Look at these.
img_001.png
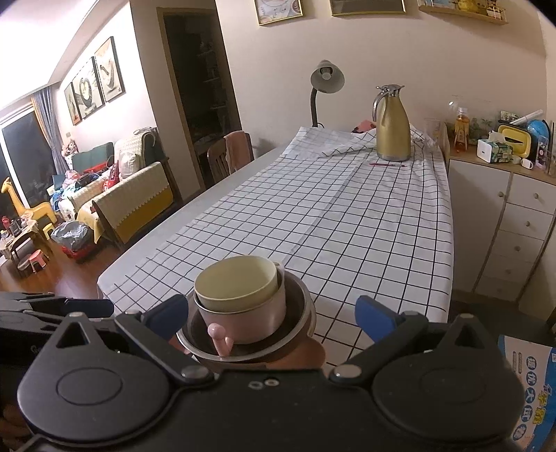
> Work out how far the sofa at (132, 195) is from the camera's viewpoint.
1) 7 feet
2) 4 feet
1)
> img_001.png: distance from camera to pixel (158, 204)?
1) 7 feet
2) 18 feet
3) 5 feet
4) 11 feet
1)
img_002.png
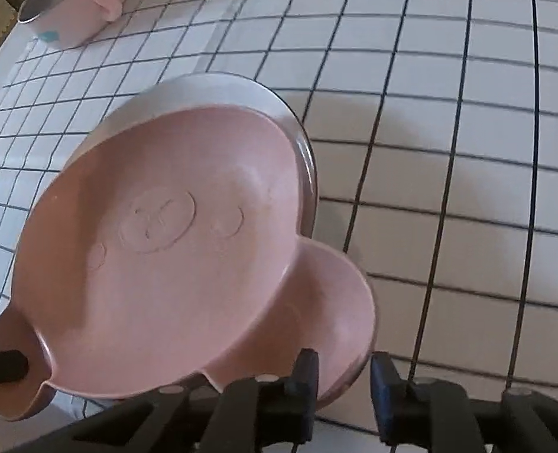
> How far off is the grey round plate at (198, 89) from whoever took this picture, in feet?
1 foot
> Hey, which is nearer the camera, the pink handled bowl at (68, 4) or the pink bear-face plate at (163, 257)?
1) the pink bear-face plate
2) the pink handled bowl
1)
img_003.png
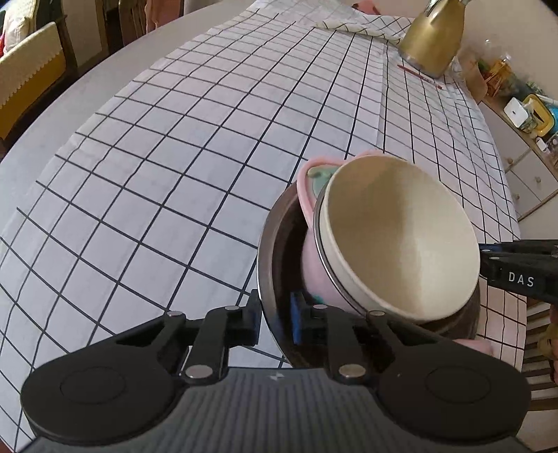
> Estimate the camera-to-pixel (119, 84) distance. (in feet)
1 foot
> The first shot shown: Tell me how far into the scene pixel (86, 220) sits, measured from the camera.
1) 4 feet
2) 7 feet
2)
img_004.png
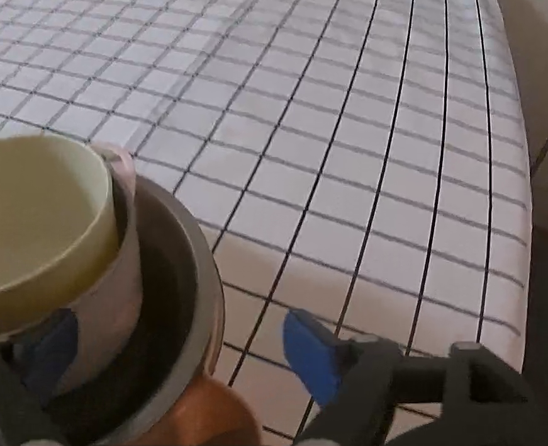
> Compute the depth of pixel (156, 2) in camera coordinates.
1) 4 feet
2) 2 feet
2)
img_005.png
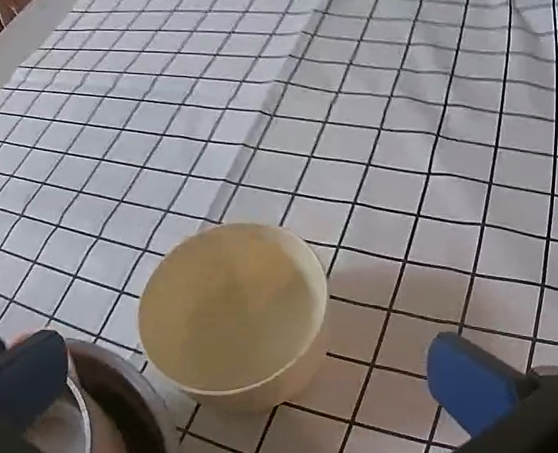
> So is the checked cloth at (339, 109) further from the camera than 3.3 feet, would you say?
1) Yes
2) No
2)
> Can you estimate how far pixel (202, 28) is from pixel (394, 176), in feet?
1 foot
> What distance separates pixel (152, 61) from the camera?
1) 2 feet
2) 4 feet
1)
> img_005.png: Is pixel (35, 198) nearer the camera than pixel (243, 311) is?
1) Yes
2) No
2)
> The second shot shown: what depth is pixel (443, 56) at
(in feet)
1 foot
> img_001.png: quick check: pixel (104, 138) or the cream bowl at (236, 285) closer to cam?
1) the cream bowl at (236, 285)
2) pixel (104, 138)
1)
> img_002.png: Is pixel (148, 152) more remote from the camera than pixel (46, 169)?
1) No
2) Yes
1)
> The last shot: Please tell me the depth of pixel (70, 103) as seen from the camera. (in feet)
2 feet
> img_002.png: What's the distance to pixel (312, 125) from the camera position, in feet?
1 foot
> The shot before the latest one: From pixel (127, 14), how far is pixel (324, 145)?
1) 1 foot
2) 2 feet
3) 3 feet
1)
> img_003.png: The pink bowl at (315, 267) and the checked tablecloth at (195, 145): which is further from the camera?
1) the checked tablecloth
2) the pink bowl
1)
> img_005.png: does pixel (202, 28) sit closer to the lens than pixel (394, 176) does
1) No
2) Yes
1)
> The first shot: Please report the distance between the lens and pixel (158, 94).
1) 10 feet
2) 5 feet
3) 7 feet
3)
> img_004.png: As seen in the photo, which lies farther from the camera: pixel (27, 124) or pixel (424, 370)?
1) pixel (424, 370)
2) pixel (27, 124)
2)
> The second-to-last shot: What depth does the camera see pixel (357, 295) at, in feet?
1 foot
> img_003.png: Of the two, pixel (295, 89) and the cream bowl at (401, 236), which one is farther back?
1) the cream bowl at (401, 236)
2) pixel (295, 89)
2)
